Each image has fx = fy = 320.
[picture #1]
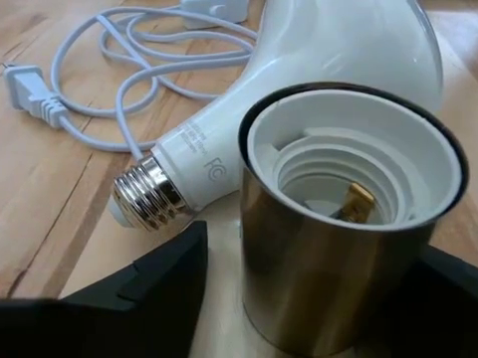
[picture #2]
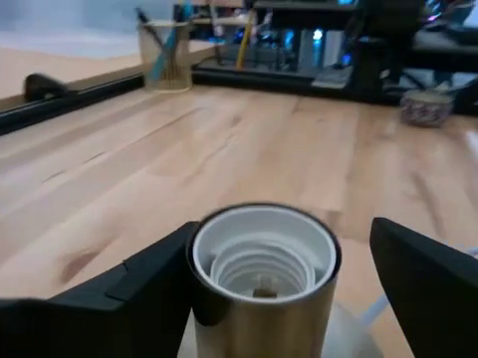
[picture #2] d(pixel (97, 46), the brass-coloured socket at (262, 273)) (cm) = 83.1
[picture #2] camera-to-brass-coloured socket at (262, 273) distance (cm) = 9.7
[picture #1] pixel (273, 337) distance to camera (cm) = 9.8
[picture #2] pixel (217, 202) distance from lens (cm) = 24.9
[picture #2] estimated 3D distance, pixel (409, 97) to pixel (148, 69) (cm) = 39.6
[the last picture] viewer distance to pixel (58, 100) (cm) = 42.9
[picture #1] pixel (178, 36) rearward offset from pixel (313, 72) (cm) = 16.1
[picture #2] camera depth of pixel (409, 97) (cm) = 41.1
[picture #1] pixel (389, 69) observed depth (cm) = 11.2
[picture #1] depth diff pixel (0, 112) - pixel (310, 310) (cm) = 12.1
